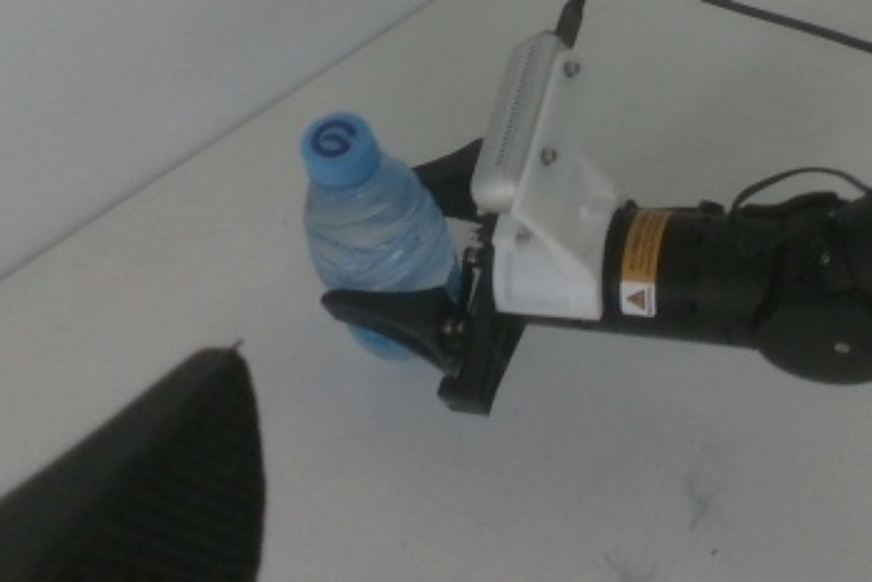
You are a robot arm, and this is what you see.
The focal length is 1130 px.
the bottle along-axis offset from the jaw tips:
34.5 centimetres.
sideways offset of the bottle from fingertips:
Left by 8.7 centimetres.
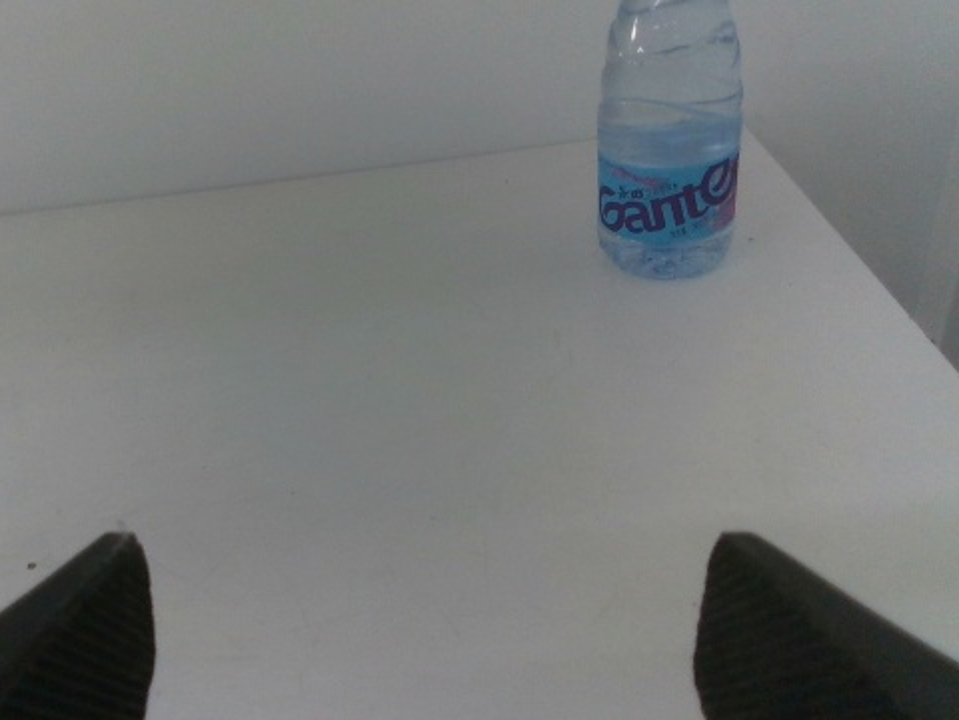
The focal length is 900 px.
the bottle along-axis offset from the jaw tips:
32.4 centimetres.
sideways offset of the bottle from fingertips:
Right by 12.4 centimetres.
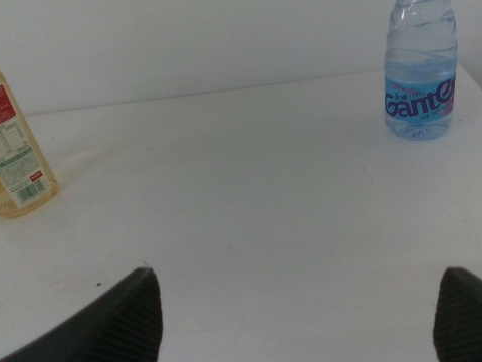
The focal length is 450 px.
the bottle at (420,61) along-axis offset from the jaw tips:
32.4 centimetres.
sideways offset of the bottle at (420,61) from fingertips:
Right by 12.5 centimetres.
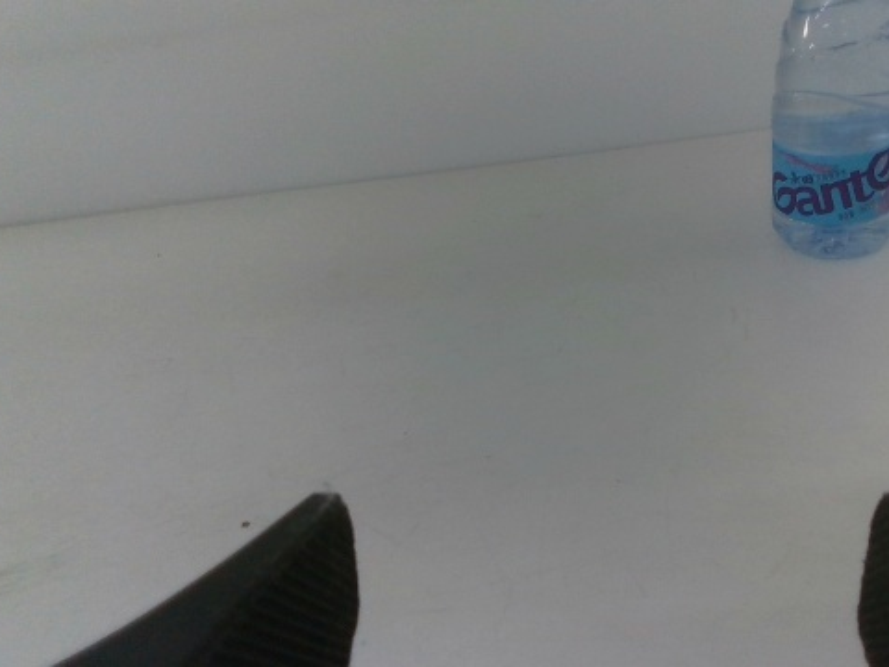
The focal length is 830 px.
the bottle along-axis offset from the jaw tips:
32.4 centimetres.
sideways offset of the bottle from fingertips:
Right by 12.6 centimetres.
